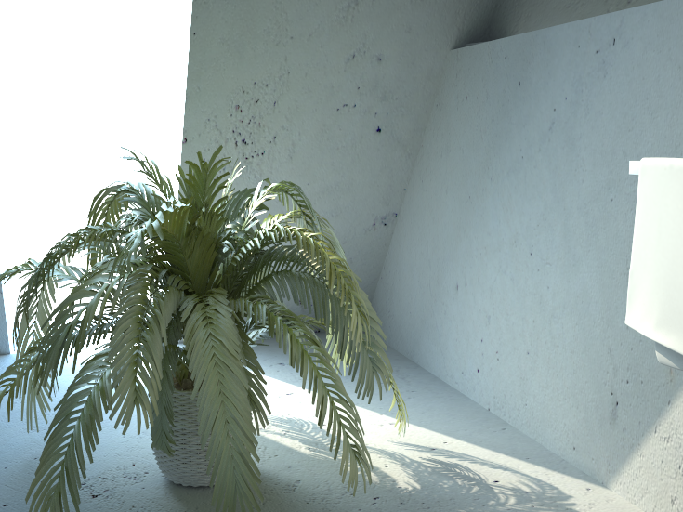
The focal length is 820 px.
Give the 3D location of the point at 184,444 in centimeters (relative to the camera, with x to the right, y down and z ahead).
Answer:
(-40, 48, 211)

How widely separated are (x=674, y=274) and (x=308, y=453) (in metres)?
1.21

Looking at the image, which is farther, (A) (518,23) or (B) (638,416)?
(A) (518,23)

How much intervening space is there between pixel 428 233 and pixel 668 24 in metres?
1.45

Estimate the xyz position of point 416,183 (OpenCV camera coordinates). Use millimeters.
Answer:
(300, -290, 3298)

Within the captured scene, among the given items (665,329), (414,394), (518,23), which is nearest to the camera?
(665,329)

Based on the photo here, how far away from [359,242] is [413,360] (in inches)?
21.7

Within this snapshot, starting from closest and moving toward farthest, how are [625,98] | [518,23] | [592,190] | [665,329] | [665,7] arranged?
[665,329]
[665,7]
[625,98]
[592,190]
[518,23]

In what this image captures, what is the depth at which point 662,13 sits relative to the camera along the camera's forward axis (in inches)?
75.2

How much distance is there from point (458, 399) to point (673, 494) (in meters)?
1.04

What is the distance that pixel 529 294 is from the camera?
2524mm

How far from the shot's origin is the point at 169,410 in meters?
1.96

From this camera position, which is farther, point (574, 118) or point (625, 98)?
point (574, 118)

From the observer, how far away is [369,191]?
3349 mm

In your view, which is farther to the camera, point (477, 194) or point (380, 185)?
point (380, 185)

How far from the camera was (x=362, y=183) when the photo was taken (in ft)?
10.9

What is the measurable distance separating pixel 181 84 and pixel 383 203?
0.99 metres

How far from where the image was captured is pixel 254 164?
3.10 m

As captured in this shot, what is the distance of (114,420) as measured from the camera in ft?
8.79

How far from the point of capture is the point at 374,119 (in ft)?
10.1

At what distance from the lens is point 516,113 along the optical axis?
8.35ft

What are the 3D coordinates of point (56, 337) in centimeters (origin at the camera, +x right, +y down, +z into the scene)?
(-64, 18, 184)

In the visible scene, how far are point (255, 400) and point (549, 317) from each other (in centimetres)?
95
